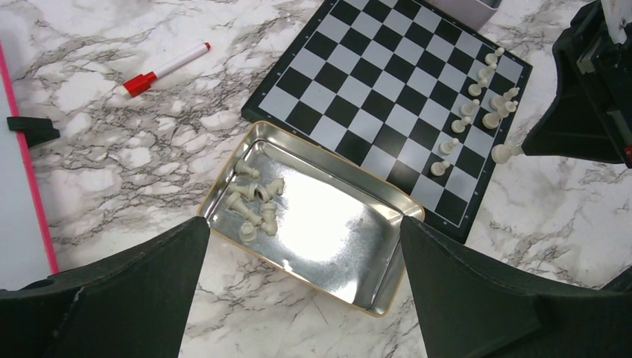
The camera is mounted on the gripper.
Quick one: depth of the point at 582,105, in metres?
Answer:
Around 0.225 metres.
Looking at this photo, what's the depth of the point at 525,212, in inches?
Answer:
Roughly 15.4 inches.
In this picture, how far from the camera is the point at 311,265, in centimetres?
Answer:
Roughly 32.7 centimetres.
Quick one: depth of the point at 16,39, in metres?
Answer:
About 0.343 metres.
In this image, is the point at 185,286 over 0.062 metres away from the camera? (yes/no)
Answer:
yes
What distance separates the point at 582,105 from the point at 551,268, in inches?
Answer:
Approximately 9.2 inches.
